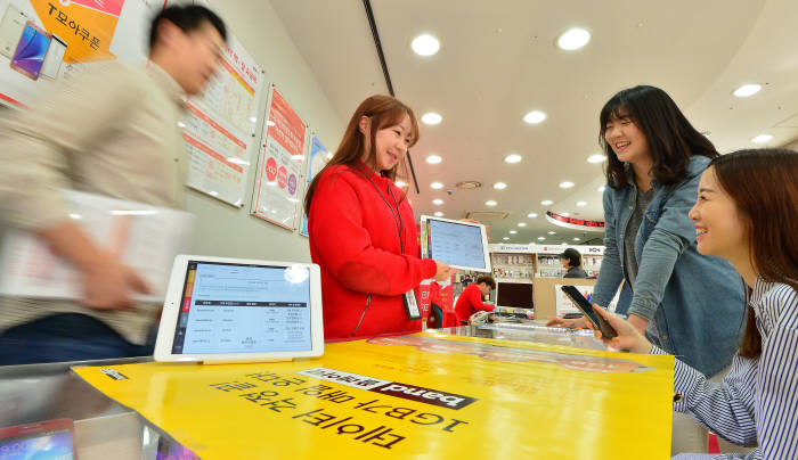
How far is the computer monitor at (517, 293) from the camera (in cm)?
340.6
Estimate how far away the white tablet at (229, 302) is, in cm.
62.7
